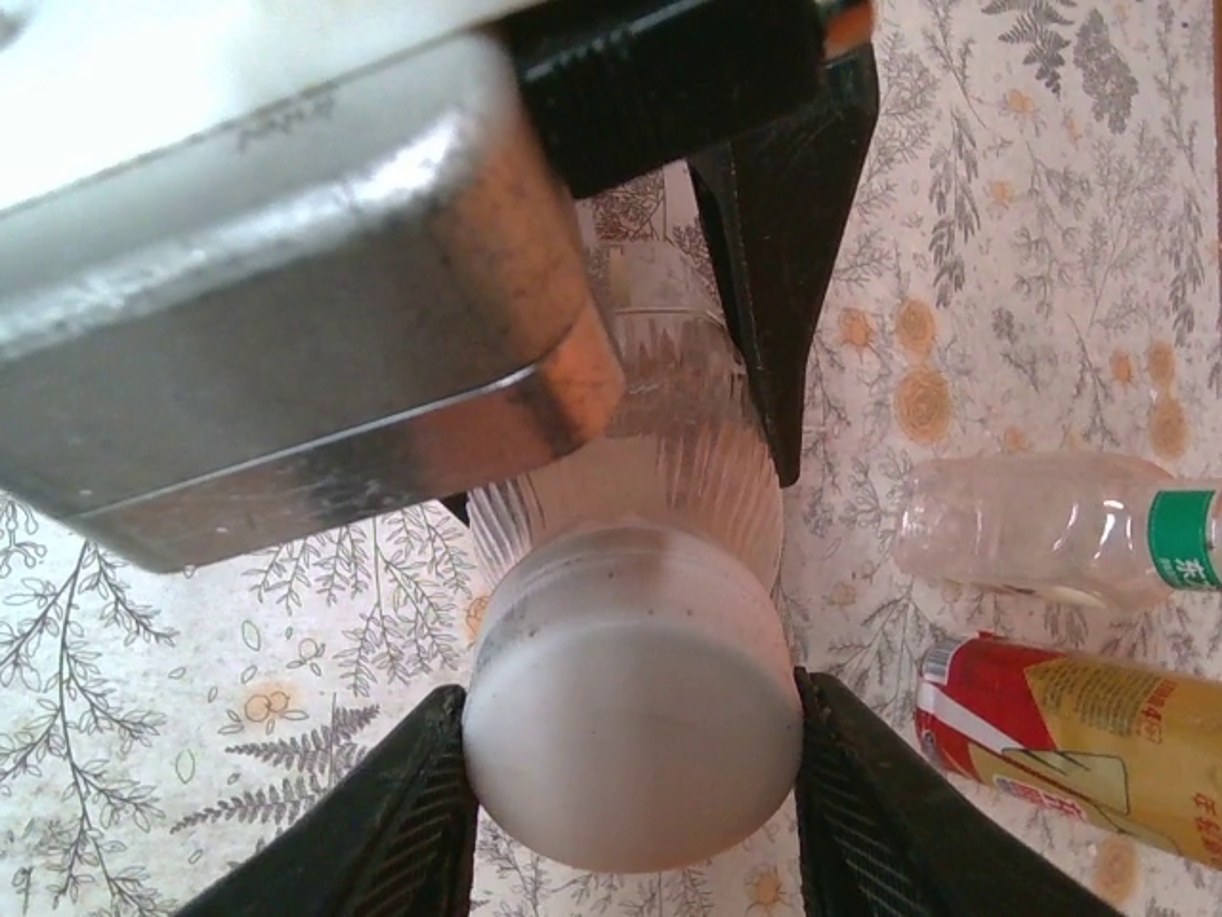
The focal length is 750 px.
Relative to the camera, the white cap seen at (634, 715) sits at a depth of 7.8 cm.
The real-world width of the white cap seen at (634, 715) is close to 3.7 cm.
